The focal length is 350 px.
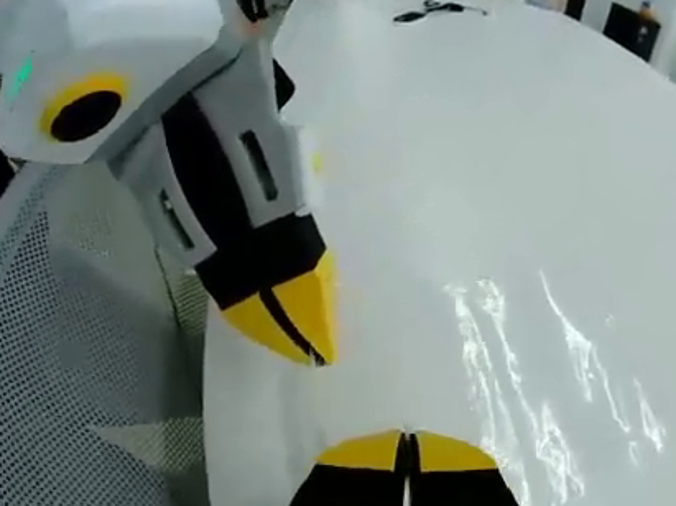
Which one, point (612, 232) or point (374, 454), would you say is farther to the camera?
point (612, 232)

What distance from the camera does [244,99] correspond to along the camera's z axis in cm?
10.6

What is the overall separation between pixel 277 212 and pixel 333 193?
0.609ft

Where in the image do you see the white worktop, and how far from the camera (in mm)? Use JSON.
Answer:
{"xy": [584, 138], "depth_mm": 354}

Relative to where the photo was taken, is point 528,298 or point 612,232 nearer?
point 528,298

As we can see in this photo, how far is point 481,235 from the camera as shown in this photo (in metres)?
0.264

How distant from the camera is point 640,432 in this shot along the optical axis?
0.144m

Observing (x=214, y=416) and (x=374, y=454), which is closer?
(x=374, y=454)

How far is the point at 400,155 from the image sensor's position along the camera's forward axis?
337mm

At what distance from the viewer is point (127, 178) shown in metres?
0.121

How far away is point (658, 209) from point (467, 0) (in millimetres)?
1125

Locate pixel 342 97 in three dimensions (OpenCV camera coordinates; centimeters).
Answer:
(0.0, -20.5, 42.6)

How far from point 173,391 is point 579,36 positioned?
1.309 m

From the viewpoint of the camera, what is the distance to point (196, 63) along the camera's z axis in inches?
3.42

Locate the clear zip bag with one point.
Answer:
(543,360)

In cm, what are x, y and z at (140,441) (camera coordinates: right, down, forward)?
(-13.1, 11.4, 16.9)

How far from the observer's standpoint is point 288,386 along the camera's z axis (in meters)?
0.204

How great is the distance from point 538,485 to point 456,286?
0.151 meters

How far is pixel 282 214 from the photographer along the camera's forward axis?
0.128 meters
